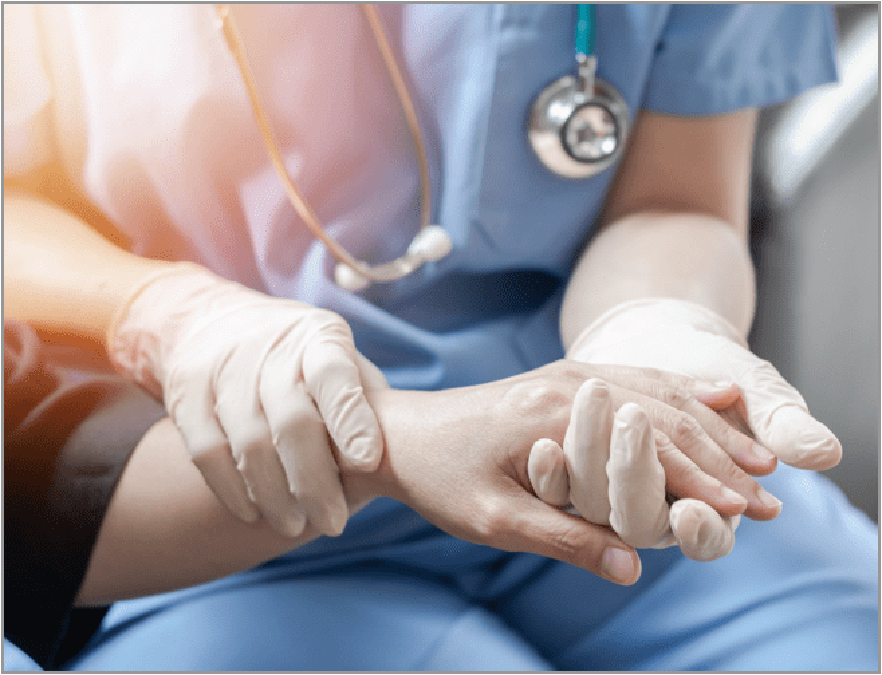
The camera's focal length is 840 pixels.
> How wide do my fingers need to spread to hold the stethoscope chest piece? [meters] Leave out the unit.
0.047
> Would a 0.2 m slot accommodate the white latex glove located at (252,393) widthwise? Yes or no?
yes
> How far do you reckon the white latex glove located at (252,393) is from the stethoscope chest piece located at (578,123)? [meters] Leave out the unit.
0.193
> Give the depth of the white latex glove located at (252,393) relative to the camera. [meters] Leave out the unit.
0.368
